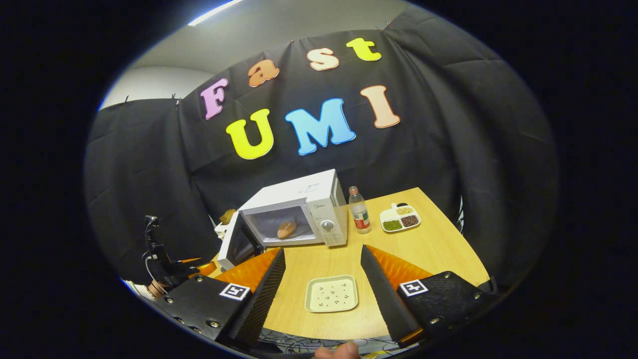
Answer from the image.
Looking at point (300,202) and point (432,109), what sits nearer the lens is point (300,202).
The distance from the camera to point (379,104) is twenty-nine inches.
From the viewpoint of this photo, point (219,246) is thirty-seven inches away.
